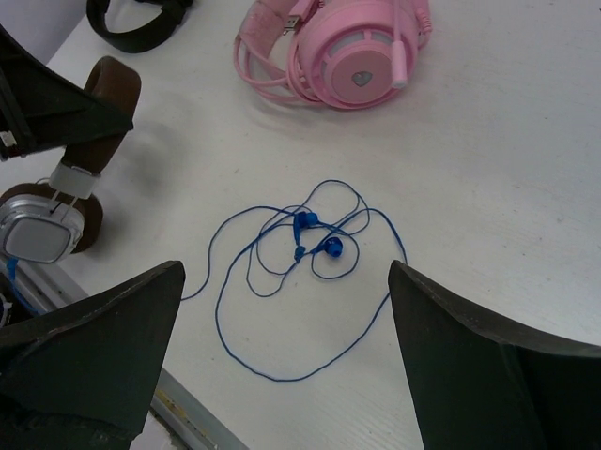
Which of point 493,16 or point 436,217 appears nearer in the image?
point 436,217

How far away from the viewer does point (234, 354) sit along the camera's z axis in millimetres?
331

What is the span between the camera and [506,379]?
0.069 metres

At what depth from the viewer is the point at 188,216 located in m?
0.399

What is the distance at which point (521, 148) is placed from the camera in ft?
1.012

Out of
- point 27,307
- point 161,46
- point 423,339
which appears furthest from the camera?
point 161,46

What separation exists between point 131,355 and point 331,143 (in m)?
0.302

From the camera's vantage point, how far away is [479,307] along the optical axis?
100 mm

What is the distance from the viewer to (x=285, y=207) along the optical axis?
0.364 meters

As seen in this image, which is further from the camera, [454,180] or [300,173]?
[300,173]

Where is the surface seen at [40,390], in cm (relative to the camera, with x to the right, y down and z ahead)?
(-4.9, 3.0, 6.9)

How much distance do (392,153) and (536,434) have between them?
0.998ft

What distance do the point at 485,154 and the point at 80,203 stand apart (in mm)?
383

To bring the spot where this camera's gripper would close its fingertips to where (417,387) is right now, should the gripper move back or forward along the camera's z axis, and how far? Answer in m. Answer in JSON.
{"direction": "back", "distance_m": 0.032}

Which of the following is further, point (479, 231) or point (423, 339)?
point (479, 231)

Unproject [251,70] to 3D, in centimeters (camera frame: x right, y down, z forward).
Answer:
(-5.9, -18.8, 43.1)

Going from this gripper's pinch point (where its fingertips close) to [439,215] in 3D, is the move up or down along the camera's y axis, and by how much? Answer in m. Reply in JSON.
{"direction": "up", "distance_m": 0.030}

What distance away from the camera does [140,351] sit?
0.113 m

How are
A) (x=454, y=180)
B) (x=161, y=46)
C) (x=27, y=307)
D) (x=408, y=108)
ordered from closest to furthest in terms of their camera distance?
(x=454, y=180)
(x=408, y=108)
(x=27, y=307)
(x=161, y=46)

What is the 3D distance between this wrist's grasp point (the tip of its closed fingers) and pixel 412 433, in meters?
0.197

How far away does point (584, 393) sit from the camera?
0.053 meters

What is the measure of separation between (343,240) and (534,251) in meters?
0.151

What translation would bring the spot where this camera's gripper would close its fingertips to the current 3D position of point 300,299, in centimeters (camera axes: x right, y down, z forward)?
(0.6, 4.5, 17.8)

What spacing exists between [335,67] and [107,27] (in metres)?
0.459

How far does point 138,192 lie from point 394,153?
0.296 m

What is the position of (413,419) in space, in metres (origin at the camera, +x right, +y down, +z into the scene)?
(0.083, 0.140, 0.269)

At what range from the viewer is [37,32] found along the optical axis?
0.591 m
